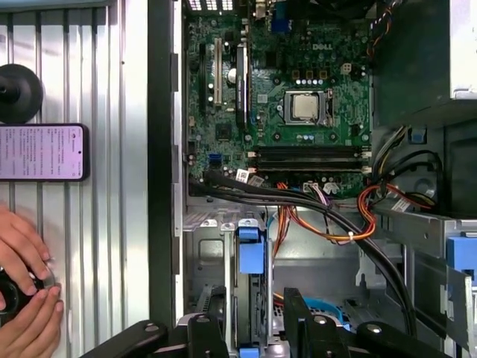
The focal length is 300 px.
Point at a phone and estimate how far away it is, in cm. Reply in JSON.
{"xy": [37, 152], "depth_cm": 39.9}
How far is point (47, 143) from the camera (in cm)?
39.8
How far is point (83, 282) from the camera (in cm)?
41.4
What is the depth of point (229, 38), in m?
0.389
